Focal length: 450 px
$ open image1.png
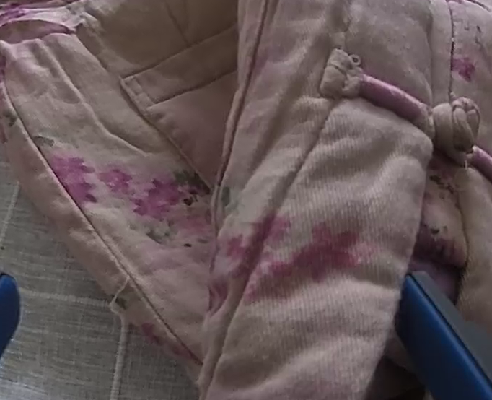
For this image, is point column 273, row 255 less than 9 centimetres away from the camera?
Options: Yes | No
No
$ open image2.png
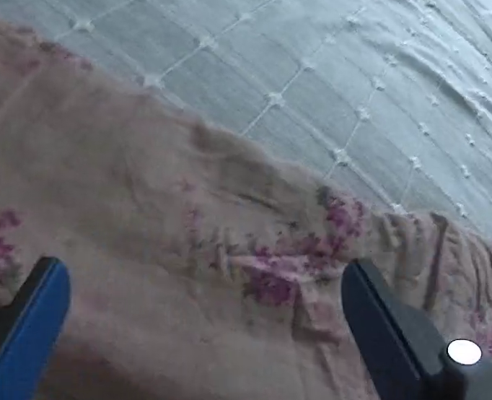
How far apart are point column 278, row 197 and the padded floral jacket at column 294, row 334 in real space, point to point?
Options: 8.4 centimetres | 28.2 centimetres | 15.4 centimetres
8.4 centimetres
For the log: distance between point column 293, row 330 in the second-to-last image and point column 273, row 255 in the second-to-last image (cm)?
2.1 centimetres
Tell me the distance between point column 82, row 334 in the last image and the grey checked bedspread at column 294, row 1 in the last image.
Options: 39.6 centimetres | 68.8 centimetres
39.6 centimetres
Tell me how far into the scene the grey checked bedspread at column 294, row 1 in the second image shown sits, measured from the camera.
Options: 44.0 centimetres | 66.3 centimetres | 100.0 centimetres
44.0 centimetres
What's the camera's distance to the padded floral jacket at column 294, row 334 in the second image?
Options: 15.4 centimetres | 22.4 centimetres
22.4 centimetres
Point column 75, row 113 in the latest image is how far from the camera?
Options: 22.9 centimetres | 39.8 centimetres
22.9 centimetres
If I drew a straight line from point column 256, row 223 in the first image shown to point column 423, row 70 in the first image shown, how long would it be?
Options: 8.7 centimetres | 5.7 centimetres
8.7 centimetres
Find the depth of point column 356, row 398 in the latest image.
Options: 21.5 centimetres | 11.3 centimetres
21.5 centimetres
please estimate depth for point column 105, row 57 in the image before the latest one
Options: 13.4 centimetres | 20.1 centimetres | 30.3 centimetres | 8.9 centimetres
20.1 centimetres
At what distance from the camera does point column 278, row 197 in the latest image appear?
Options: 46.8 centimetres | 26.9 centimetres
26.9 centimetres
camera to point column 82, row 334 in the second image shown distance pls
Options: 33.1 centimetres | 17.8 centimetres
17.8 centimetres
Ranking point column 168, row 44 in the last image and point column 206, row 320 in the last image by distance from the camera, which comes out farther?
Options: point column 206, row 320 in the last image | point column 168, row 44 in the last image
point column 168, row 44 in the last image
